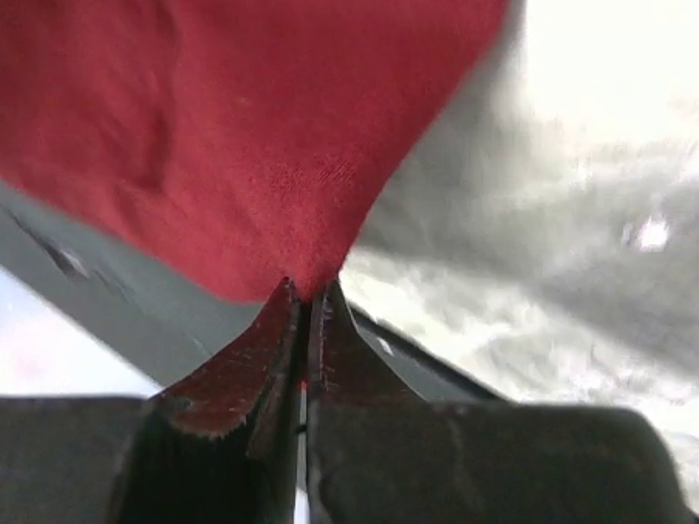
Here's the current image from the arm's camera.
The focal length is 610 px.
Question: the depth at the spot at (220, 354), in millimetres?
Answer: ~97 mm

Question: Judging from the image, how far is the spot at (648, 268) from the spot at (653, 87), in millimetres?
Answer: ~43 mm

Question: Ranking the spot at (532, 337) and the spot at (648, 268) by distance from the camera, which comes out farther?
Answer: the spot at (532, 337)

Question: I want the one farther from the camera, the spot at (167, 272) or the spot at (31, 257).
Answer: the spot at (31, 257)

